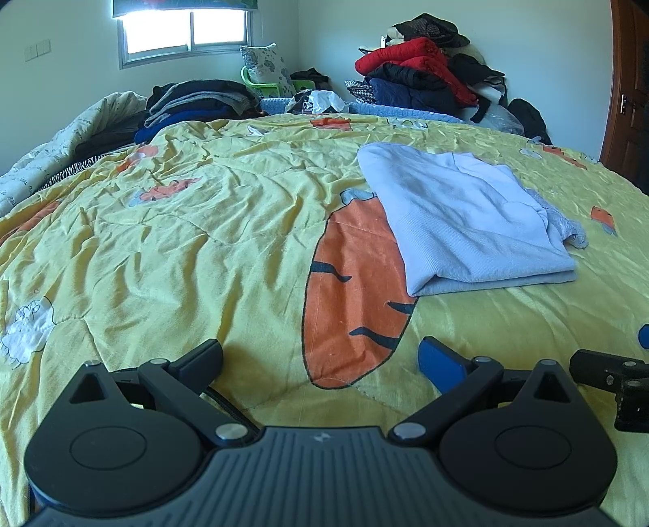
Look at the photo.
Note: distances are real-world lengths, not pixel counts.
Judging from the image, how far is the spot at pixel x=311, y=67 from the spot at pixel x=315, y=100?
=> Roughly 81.0 in.
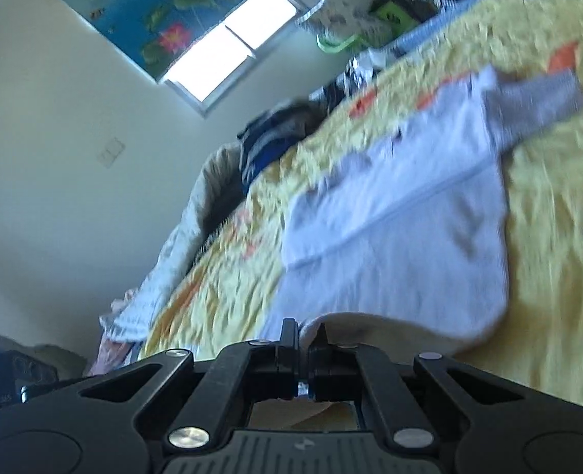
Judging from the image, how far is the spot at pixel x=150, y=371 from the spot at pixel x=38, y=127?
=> Roughly 101.6 in.
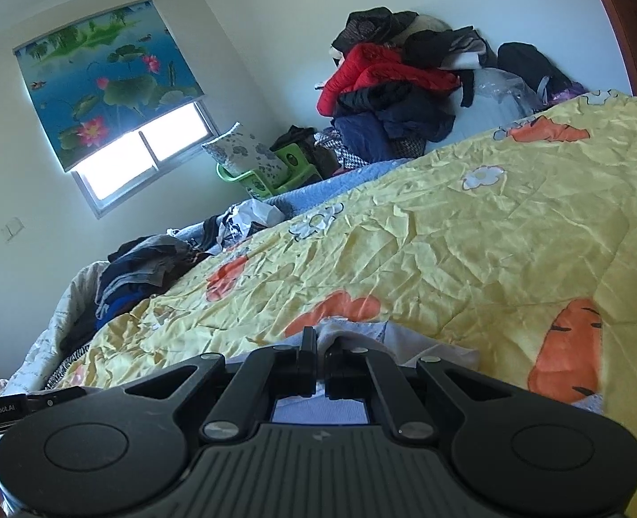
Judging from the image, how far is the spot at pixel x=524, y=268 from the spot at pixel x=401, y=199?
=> Roughly 10.1 in.
